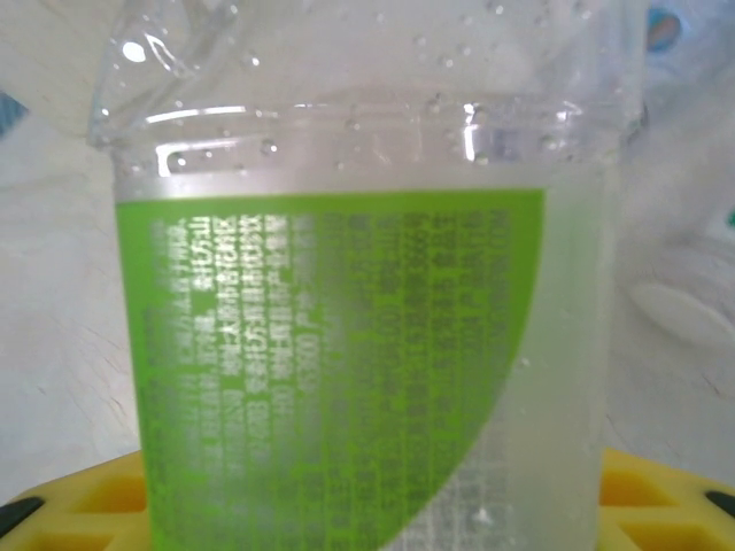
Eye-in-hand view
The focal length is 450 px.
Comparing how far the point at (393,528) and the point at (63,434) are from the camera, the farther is the point at (63,434).
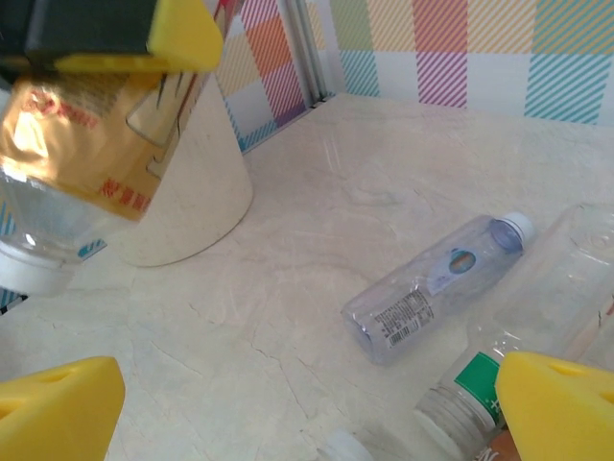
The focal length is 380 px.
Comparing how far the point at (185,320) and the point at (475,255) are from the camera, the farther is the point at (185,320).
